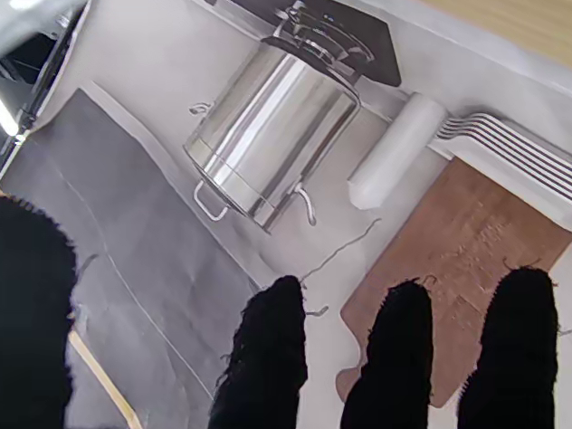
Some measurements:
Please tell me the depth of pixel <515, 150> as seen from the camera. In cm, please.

52.7 cm or so.

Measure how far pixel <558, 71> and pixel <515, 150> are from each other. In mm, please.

Somewhere around 96 mm.

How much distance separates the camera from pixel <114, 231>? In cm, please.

Close to 86.7 cm.

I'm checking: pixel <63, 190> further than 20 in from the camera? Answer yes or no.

Yes

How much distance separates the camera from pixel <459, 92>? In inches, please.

I'd say 23.0 in.

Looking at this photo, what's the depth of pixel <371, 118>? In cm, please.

Depth: 69.7 cm.

